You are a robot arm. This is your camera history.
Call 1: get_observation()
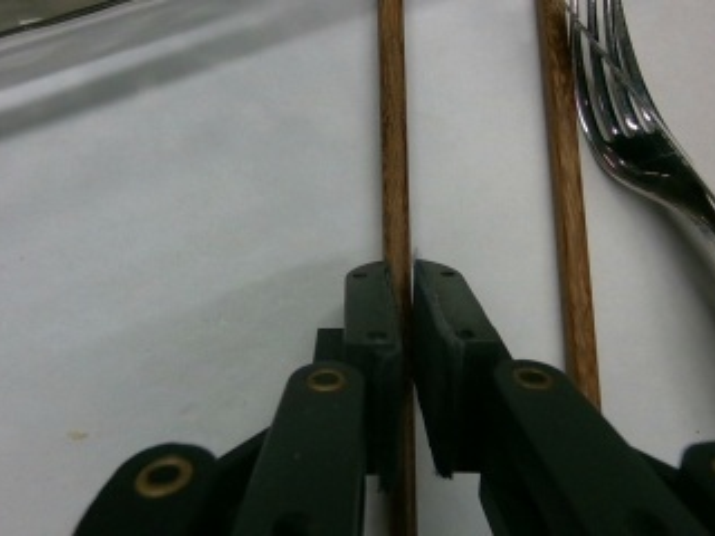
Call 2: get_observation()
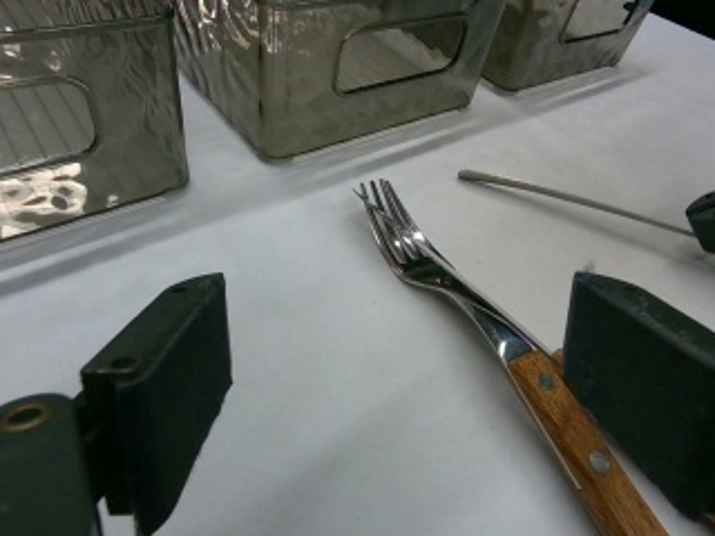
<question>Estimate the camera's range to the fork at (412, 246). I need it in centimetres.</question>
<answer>20.9 cm</answer>
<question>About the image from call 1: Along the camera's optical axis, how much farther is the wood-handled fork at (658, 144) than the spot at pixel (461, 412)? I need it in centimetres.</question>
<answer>5.3 cm</answer>
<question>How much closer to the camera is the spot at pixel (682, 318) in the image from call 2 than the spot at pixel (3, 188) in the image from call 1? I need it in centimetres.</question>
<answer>3.5 cm</answer>
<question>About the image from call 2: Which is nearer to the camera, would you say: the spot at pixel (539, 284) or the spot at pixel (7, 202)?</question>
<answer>The spot at pixel (7, 202)</answer>
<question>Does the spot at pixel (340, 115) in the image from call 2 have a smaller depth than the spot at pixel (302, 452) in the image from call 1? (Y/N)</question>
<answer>N</answer>
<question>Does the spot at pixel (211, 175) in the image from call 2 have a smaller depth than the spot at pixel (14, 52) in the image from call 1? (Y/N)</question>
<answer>N</answer>
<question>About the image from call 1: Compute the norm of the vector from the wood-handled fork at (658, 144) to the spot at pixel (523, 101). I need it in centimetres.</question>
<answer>3.6 cm</answer>
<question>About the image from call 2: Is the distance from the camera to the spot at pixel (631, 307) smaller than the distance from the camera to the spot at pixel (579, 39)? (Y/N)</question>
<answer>Y</answer>
